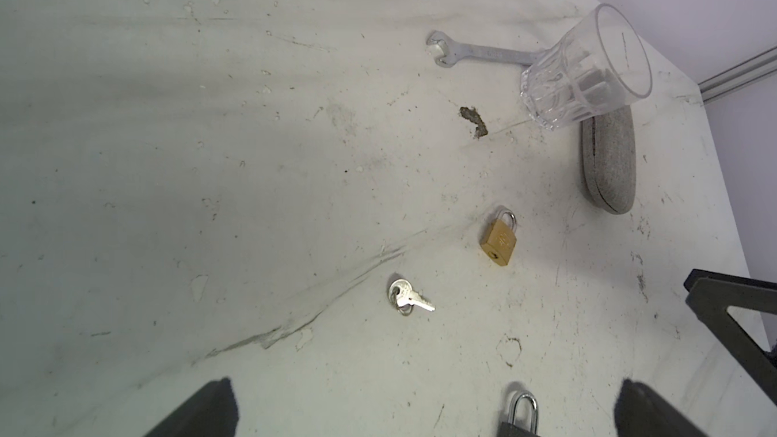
Would the grey case @ x=607, y=130 sit on the left once the photo is rotated through 180 degrees?
Yes.
When the gripper slides sideways to push the brass padlock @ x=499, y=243, which side of the gripper trails, right or left, from the camera's view?
Left.
